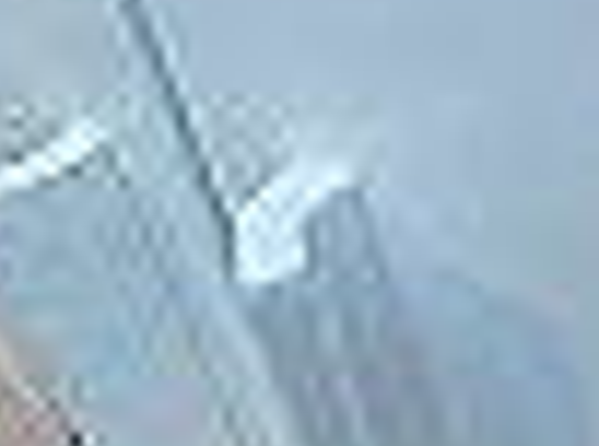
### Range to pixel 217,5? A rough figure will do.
about 17 centimetres

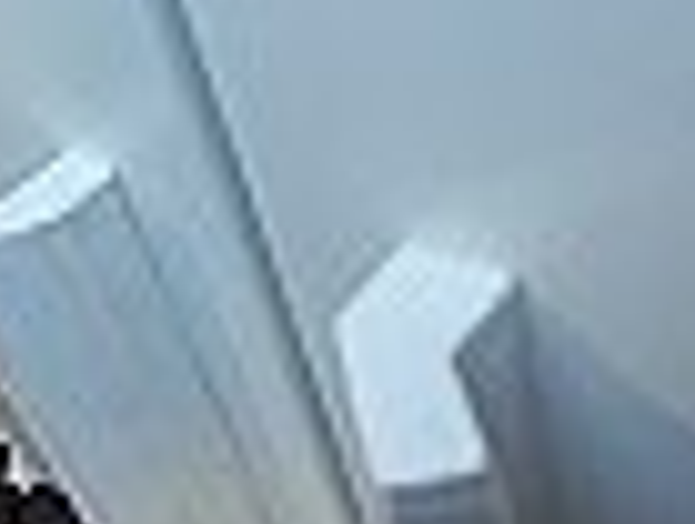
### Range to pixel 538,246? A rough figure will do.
about 10 centimetres

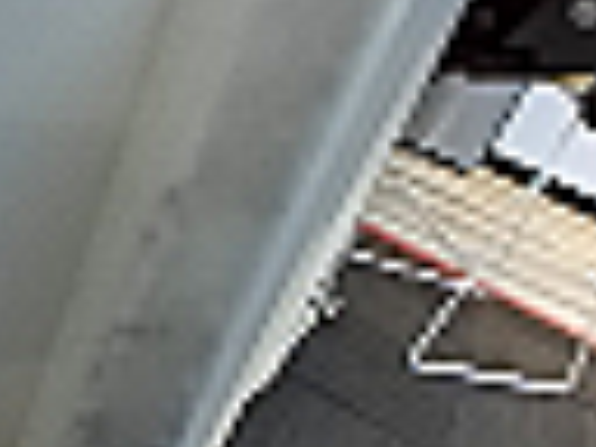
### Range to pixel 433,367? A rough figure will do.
about 236 centimetres

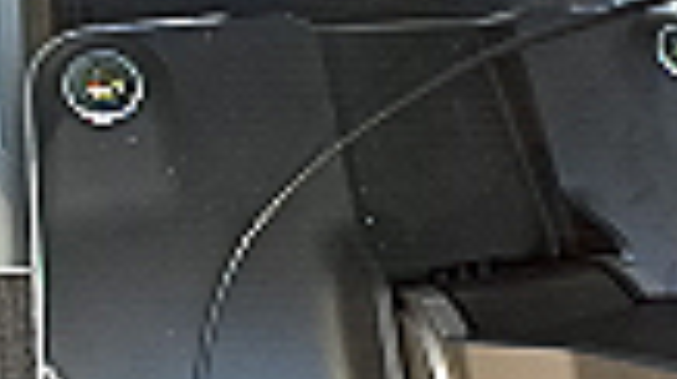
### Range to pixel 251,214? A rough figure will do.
about 42 centimetres

